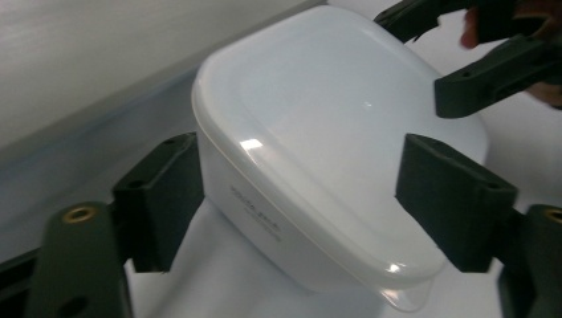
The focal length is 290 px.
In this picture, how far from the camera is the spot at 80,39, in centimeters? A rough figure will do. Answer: 15
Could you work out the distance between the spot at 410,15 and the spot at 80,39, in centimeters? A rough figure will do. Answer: 18
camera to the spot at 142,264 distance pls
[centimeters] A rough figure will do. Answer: 6
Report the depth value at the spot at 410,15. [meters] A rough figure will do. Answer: 0.17
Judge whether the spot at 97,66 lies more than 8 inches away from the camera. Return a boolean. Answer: False
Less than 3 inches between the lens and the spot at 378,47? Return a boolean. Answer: False
